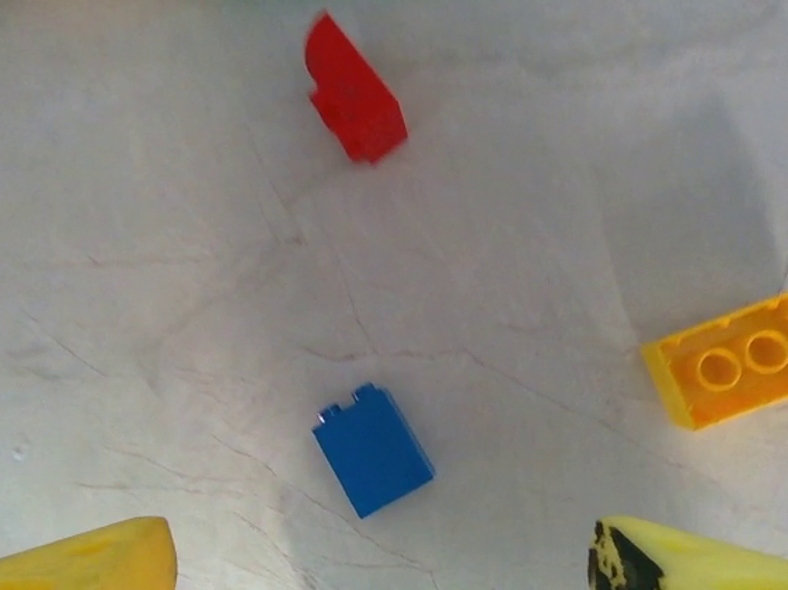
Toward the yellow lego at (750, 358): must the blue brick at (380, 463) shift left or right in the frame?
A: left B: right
B
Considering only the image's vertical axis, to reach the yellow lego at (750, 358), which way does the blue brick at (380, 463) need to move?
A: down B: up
B
